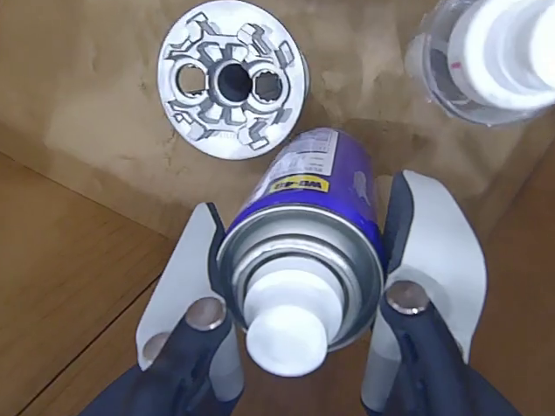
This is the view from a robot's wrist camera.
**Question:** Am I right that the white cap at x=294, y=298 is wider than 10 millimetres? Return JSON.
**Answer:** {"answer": true}

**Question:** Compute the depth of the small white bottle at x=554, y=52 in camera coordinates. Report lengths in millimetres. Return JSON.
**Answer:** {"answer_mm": 65}

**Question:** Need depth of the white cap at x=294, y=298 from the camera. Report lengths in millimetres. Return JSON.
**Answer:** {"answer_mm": 87}

